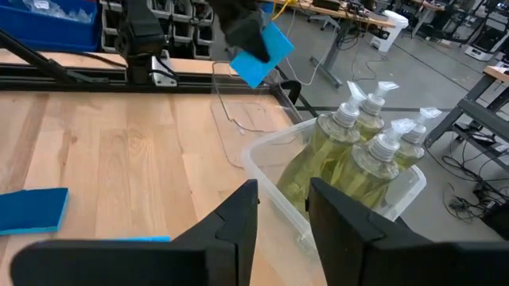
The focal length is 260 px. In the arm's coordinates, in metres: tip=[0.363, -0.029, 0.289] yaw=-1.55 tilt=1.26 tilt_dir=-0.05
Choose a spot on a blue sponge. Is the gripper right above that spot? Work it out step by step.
Blue sponge: at (33, 207)
Spot straight below the gripper: below the picture
Gap right in the picture: about -0.264 m
Gap up in the picture: about 0.140 m
Picture right, in the arm's axes = (cos(yaw), sin(yaw)) = (cos(-1.55), sin(-1.55)) = (0.021, -1.000)
Picture up, in the arm's axes = (-sin(yaw), cos(yaw)) = (1.000, 0.021)
Move = gap right * picture right + gap up * picture up = -0.264 * (0.021, -1.000) + 0.140 * (1.000, 0.021) = (0.134, 0.267) m
New position = tip + move = (0.363, -0.029) + (0.134, 0.267) = (0.497, 0.238) m
Distance to move = sqrt(0.134^2 + 0.267^2) = 0.299 m
Lined up (within 0.02 m)? 0.299 >= 0.02, so no
